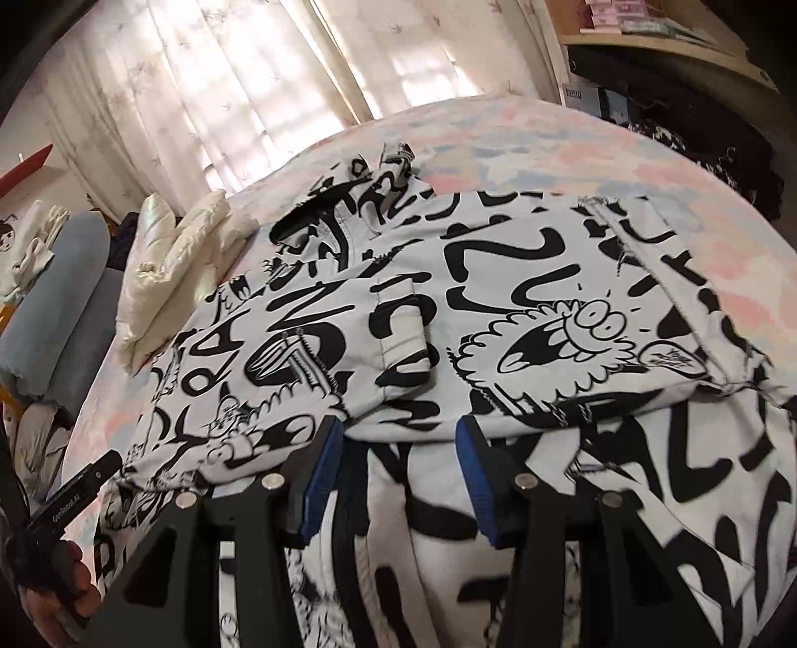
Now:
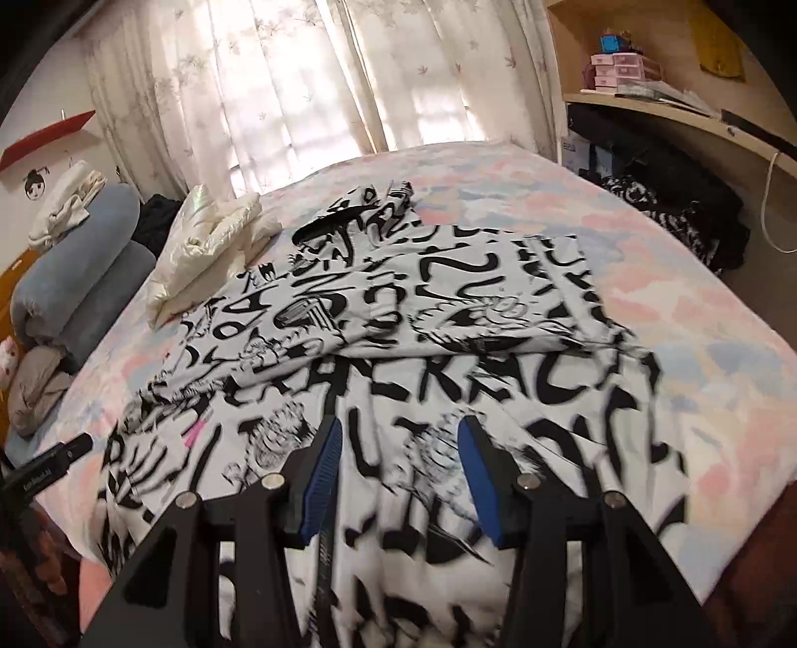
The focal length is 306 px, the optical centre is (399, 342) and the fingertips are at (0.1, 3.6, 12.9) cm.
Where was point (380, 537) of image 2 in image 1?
out of view
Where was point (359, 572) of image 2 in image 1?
out of view
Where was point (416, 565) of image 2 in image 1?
out of view
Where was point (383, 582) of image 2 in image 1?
out of view
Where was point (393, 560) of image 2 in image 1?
out of view
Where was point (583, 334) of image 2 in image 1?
[720, 370]
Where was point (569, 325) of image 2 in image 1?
[693, 349]
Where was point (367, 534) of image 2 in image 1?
out of view
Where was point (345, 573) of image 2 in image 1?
out of view
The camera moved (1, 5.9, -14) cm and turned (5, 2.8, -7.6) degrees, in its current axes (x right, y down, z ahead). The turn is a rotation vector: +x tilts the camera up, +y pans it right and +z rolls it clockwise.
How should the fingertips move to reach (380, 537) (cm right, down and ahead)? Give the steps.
Same point in image 1: out of view, so can't triangulate
Depth by eye ≈ 15.8 cm
Right of the camera ≈ -1.2 cm
Down from the camera ≈ 11.8 cm
Offset = (right, down, depth) − fingertips = (-1.2, 11.8, 15.8) − (0.1, 3.6, 12.9) = (-1.3, 8.2, 2.9) cm
Between the fingers? no
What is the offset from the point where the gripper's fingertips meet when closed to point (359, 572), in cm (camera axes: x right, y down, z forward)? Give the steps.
Same point in image 1: out of view, so can't triangulate
Depth by eye ≈ 14.2 cm
Right of the camera ≈ -2.4 cm
Down from the camera ≈ 13.7 cm
Offset = (right, down, depth) − fingertips = (-2.4, 13.7, 14.2) − (0.1, 3.6, 12.9) = (-2.5, 10.1, 1.3) cm
Between the fingers? no
